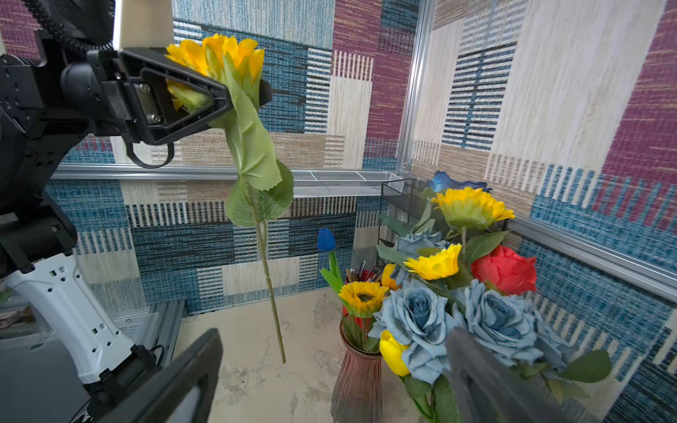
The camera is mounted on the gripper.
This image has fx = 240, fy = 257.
Q1. Describe the large yellow sunflower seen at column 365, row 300's position with the gripper's fingertips as the reference point: three values x, y, z in cm, camera axes x right, y up, z backward.
A1. (5.5, -10.4, -33.8)

Q2. Where does the bright blue rose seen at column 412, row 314 lie, in cm, relative to the point between the gripper's closed fingertips? Use camera axes x right, y up, z backward.
A2. (8.5, -5.7, -16.5)

